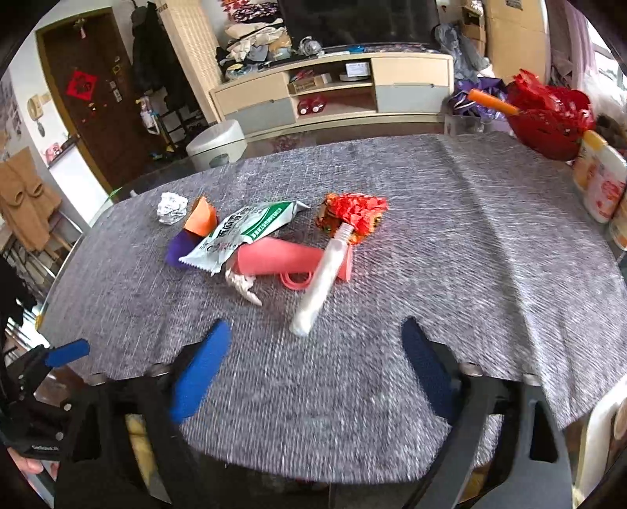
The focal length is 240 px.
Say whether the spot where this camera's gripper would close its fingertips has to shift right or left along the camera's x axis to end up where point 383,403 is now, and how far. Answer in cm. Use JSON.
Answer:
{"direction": "right", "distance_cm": 4.3}

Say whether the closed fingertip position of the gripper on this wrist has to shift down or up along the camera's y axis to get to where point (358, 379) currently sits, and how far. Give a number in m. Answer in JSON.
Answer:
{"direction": "down", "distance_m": 0.042}

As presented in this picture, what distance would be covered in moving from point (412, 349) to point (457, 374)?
2.8cm

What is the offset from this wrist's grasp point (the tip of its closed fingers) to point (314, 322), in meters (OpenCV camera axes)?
(0.000, 0.011, 0.044)

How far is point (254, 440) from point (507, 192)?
34.5 cm

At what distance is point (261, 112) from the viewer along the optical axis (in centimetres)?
129.2

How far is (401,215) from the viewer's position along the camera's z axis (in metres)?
0.221

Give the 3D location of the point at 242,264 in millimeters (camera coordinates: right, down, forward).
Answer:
(-57, 5, 188)

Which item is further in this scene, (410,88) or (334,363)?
(410,88)

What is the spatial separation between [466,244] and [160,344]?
0.295m

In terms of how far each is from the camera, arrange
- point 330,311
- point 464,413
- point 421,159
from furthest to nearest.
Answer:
point 421,159 → point 330,311 → point 464,413

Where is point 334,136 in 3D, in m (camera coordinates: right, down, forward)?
(0.036, -0.206, 0.375)

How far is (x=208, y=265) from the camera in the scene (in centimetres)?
16.5

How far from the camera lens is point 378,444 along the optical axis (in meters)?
0.109

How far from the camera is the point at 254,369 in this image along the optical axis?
15.8 cm

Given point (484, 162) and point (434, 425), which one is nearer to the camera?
point (434, 425)

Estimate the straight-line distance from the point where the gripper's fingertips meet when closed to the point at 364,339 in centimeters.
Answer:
4.7

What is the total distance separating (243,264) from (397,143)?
28.0cm

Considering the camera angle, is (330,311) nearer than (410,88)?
Yes

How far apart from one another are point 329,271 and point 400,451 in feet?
0.426

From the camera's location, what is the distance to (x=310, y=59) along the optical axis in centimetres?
107.1

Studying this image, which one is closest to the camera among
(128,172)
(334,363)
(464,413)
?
(464,413)

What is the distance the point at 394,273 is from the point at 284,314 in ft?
0.302

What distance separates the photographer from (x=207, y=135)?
3.796ft

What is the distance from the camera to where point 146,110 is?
143.7 cm

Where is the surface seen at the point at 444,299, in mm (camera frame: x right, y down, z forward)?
(97, 31, 159)

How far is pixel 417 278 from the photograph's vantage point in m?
0.176
